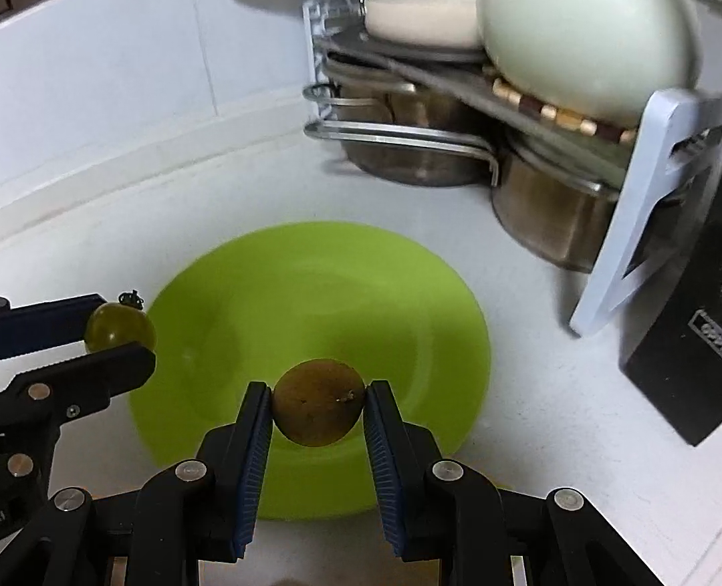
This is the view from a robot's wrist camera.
In the real scene, the brown fruit located at x=318, y=404 and point x=535, y=469 are separated by fifteen centimetres, point to point.
Measured from the camera, the closer of the brown fruit located at x=318, y=404 and point x=292, y=1 is the brown fruit located at x=318, y=404.
When point x=535, y=469 and point x=261, y=576 are compared by camera distance, the farther is point x=535, y=469.
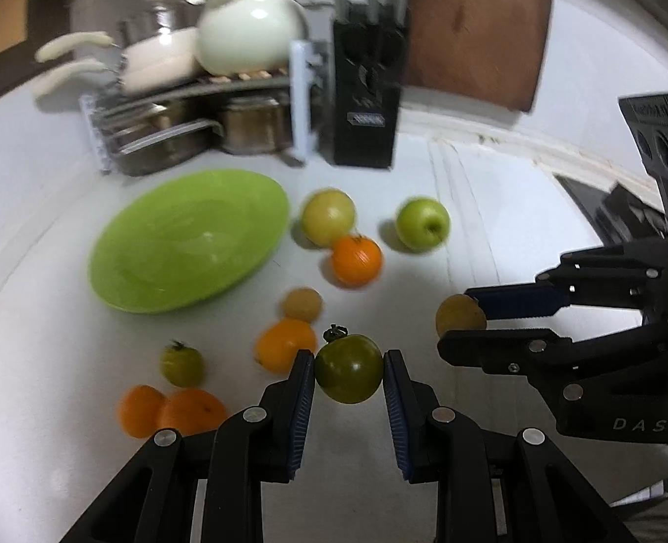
In the real scene, point x=416, y=174 and the dark green tomato located at x=349, y=369 are separated by thirty-four centimetres, point to point.
Measured from the camera, the closer of the dark green tomato located at x=349, y=369 and point x=237, y=70 is the dark green tomato located at x=349, y=369.
When point x=392, y=39 and point x=183, y=399 are compared by camera distance, the farther is point x=392, y=39.
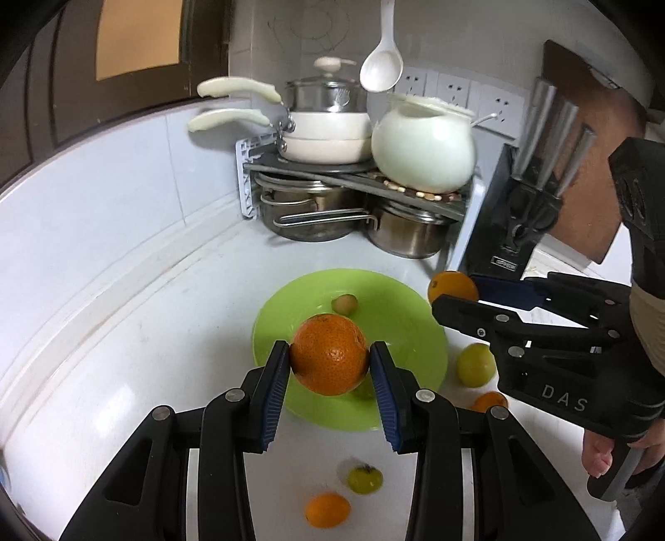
In the real scene, the pebbly orange located at x=328, y=354 and the green plate located at x=419, y=333 are separated by twenty-one centimetres, point to point.
Measured from the camera, the closer of the pebbly orange located at x=328, y=354 and point x=191, y=389 is the pebbly orange located at x=328, y=354.
When point x=157, y=450 and the green plate located at x=419, y=333 are compared by camera distance, the farther is the green plate located at x=419, y=333.
